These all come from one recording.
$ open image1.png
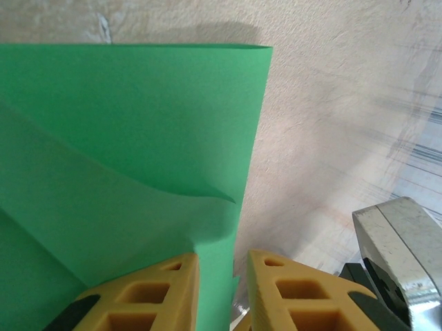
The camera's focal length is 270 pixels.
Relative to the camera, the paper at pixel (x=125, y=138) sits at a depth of 0.062 meters.
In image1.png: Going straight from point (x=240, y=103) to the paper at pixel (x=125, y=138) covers 0.038 meters.
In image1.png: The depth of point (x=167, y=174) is 0.076 meters.
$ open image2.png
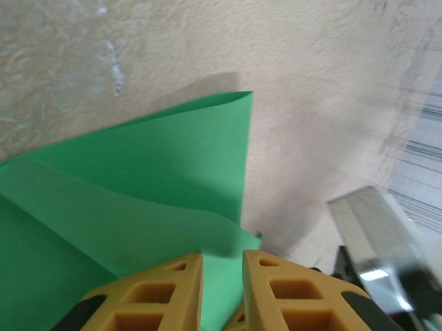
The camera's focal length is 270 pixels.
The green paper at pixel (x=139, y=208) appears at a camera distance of 0.079 meters.
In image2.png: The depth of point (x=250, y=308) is 0.073 meters.
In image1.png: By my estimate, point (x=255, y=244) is 0.141 meters from the camera.
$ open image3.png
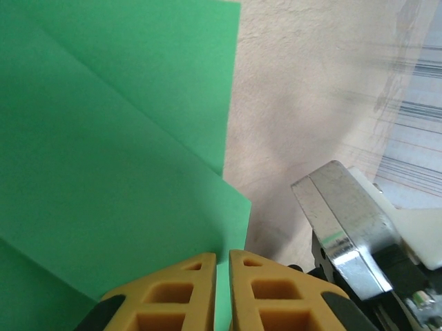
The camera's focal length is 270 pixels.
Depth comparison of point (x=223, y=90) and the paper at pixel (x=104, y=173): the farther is point (x=223, y=90).
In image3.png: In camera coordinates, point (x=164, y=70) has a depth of 0.063 meters.
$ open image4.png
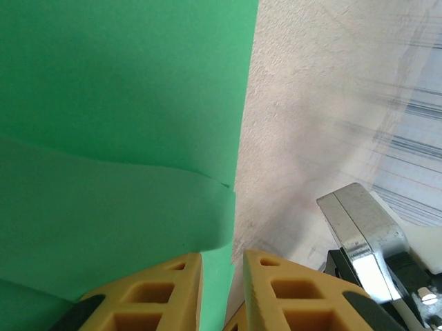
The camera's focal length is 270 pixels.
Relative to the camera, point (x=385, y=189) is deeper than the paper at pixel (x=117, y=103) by 0.520 meters.
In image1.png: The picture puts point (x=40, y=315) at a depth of 0.065 meters.
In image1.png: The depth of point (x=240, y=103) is 0.084 meters.
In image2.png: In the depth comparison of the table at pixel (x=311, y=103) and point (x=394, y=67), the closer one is the table at pixel (x=311, y=103).
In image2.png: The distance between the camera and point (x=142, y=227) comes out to 0.081 meters.
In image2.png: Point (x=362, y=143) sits 0.256 meters from the camera.
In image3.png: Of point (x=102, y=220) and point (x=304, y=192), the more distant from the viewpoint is point (x=304, y=192).
